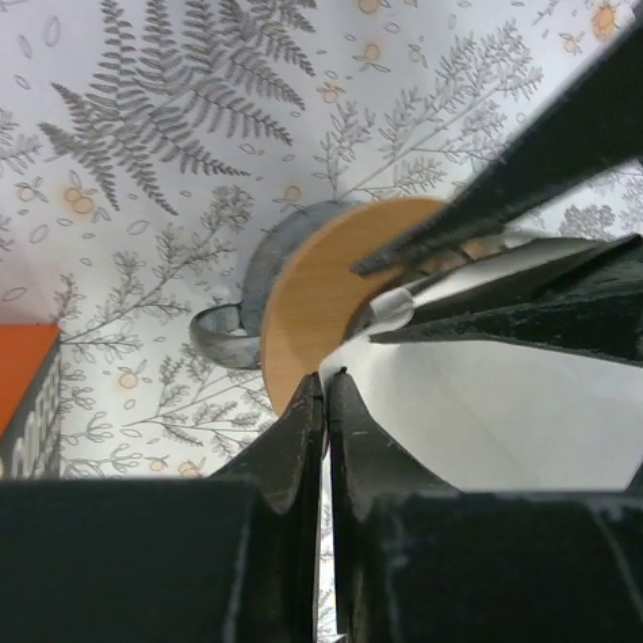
Hey, is the hand aimed at the round wooden collar at pixel 316,298 to within about 5 cm? Answer yes or no. Answer: Yes
How far ahead of your fingertips is the round wooden collar at pixel 316,298, counting only the way the gripper faces in cm? Answer: About 5.5 cm
